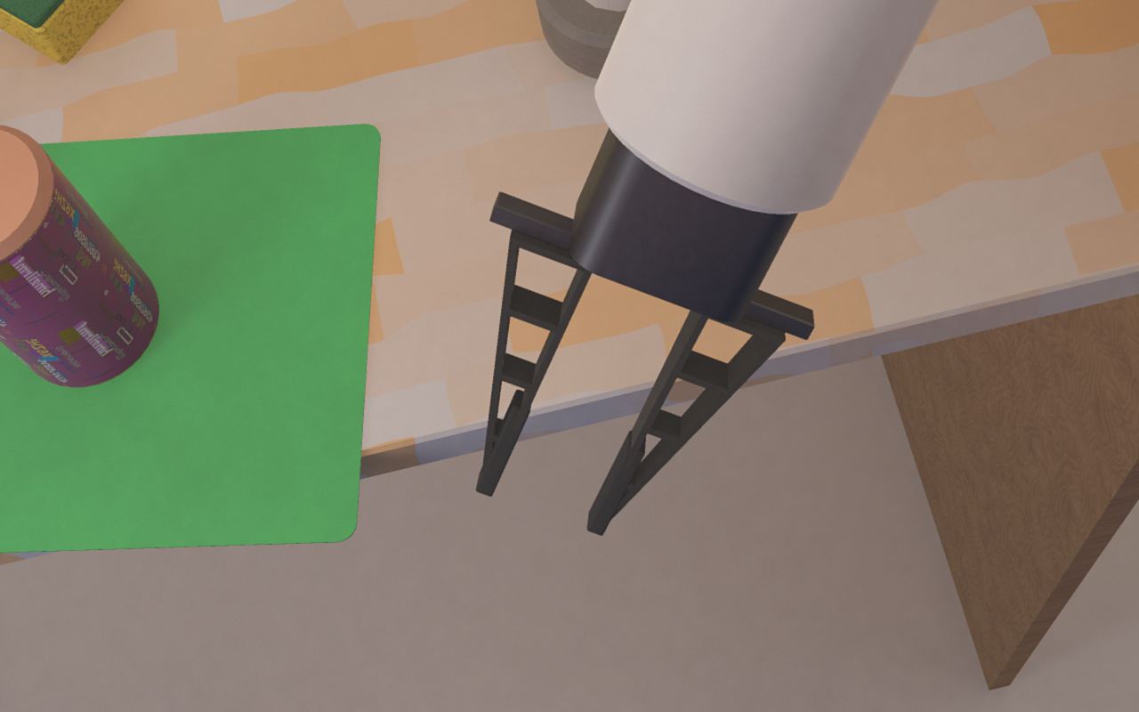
Am I right that point [857, 578] is closer to the camera than point [162, 433], or not?
no
If you stretched a string from point [92, 176] straight to point [834, 433], how long would it be? Report lengths in m. Roughly is fine.
roughly 1.00 metres
How far is point [162, 433] from point [30, 12]? Report lengths in m. Roughly is fine.
roughly 0.22 metres
Range to point [30, 12]? Report lengths in m. Roughly is fine.
roughly 0.73 metres
How far apart, point to point, are point [857, 578] and point [147, 185]? Report lengths in m. Roughly is fine.
roughly 0.98 metres
whether point [92, 176] is farther from the viewer than point [834, 433]
no
